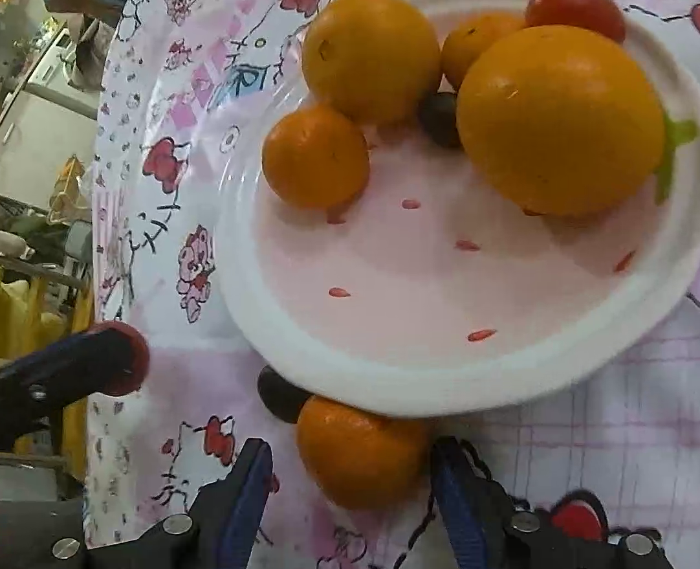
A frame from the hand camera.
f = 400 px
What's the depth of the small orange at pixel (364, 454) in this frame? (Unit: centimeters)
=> About 9.9 cm
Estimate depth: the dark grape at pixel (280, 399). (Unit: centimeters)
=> About 14.0 cm
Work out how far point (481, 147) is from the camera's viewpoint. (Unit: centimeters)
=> About 10.3 cm
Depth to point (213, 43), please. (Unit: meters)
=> About 0.286 m
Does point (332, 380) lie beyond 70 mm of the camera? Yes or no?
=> Yes
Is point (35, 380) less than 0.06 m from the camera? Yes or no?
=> No
